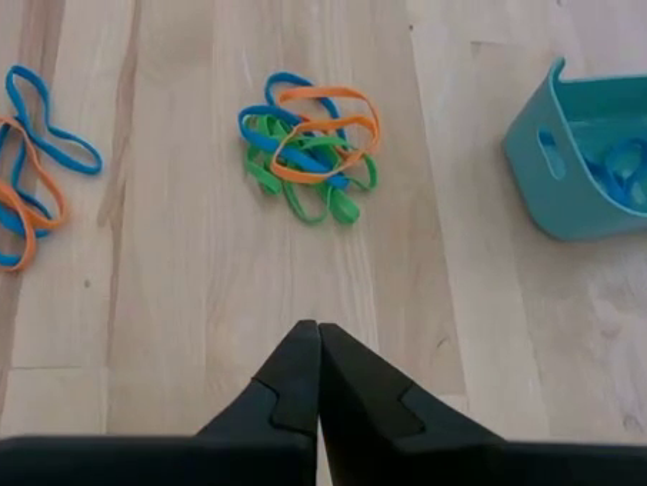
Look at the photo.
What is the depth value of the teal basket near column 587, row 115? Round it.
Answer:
32 cm
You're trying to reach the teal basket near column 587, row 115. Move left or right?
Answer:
Right
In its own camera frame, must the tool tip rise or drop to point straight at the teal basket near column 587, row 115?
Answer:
Up
